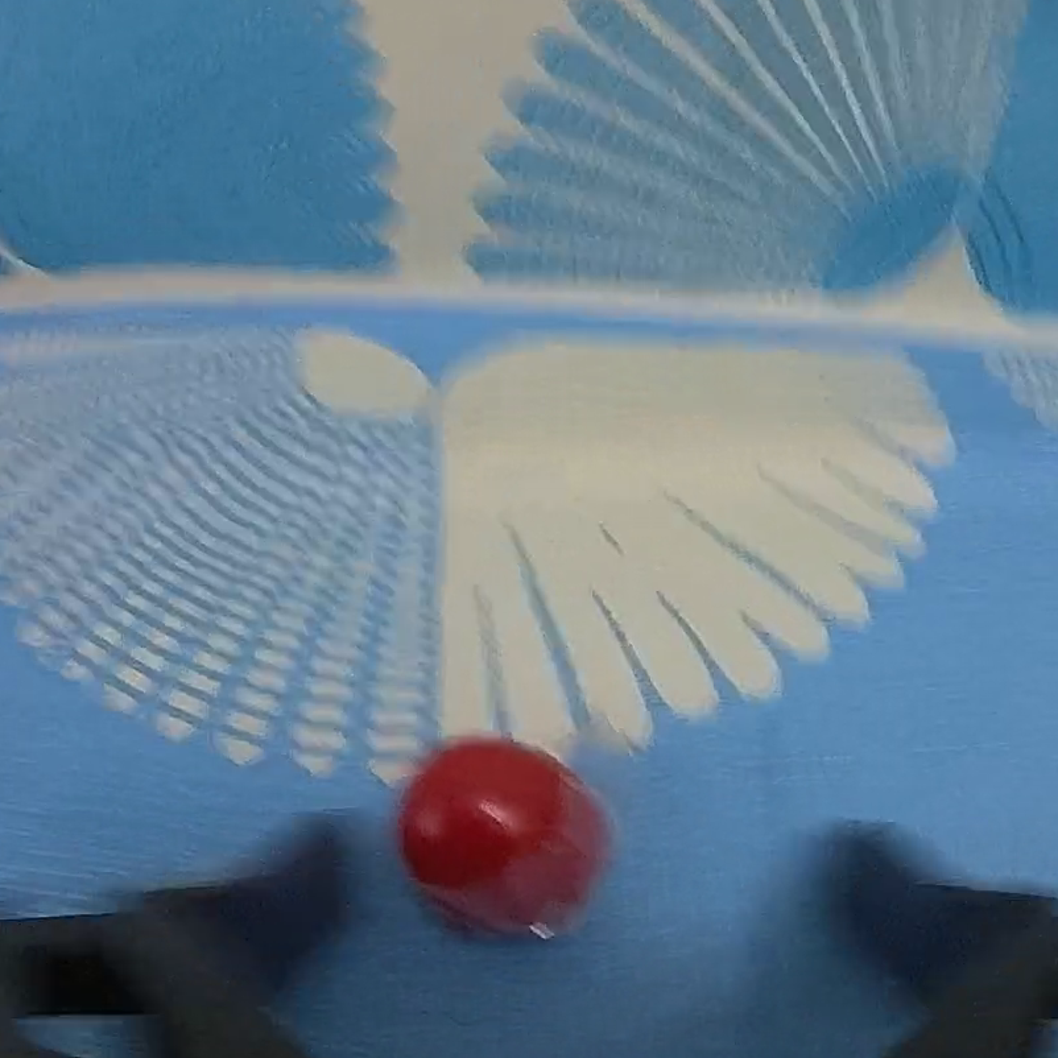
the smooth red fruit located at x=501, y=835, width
3.2 cm
